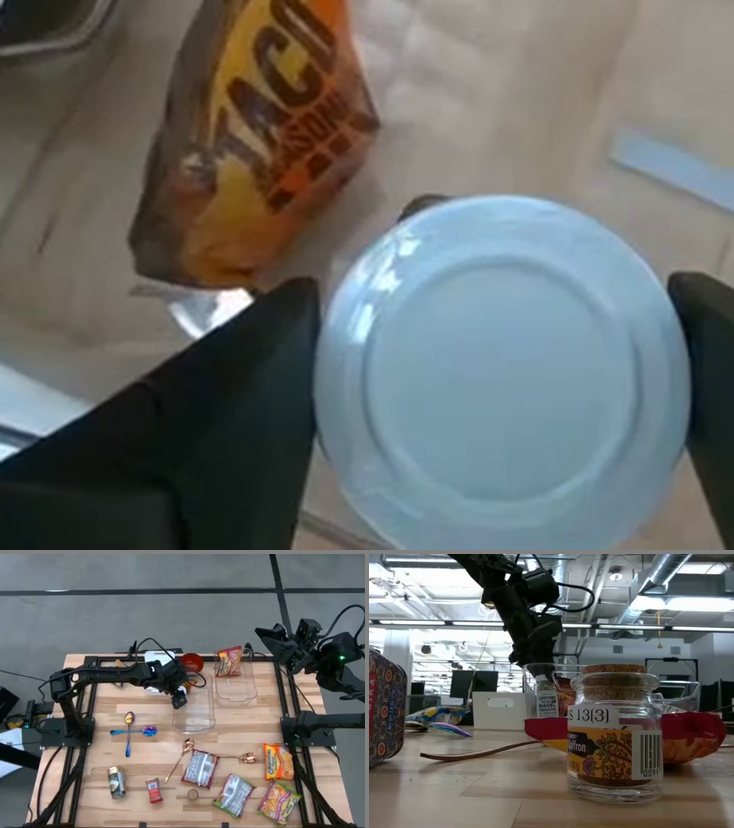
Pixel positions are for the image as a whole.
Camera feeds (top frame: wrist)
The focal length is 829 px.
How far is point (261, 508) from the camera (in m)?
0.08
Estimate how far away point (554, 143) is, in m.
0.22
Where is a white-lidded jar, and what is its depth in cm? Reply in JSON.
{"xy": [498, 372], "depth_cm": 9.3}
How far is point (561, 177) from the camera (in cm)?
21.8
